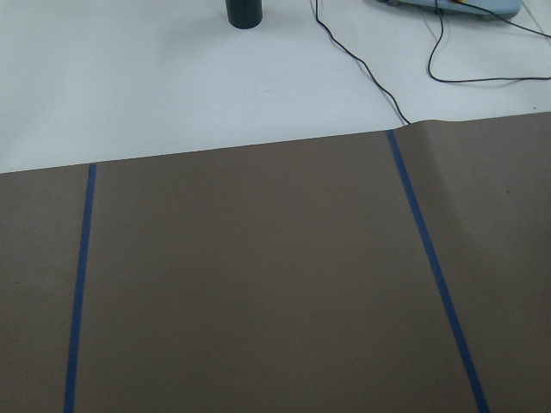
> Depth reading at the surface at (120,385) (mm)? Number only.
399
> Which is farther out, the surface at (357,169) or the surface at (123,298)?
surface at (357,169)
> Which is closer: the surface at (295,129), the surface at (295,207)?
surface at (295,207)
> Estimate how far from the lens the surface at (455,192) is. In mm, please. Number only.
494
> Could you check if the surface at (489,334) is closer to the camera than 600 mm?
Yes
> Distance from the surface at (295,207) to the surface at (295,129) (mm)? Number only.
228
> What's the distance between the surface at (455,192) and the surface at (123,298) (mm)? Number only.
411
